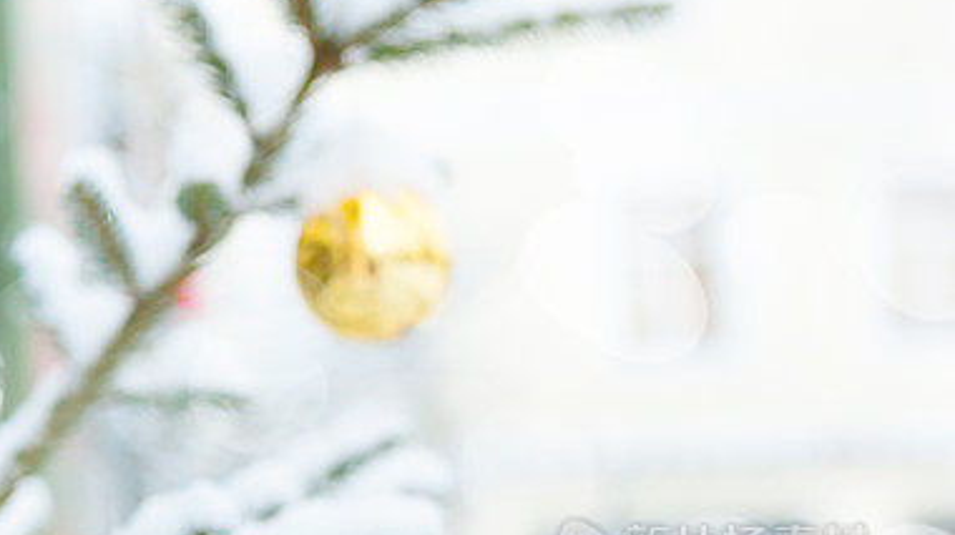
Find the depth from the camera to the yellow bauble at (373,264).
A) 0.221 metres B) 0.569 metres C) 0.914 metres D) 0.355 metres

C

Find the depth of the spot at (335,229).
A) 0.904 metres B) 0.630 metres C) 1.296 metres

A

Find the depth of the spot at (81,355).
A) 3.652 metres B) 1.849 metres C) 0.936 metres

C

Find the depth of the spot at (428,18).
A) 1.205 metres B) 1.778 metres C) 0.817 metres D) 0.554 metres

C

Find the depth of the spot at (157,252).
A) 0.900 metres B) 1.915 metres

A

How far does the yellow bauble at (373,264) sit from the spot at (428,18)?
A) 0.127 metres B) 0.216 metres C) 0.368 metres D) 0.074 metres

A

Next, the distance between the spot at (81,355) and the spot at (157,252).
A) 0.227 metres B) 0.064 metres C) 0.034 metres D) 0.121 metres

B

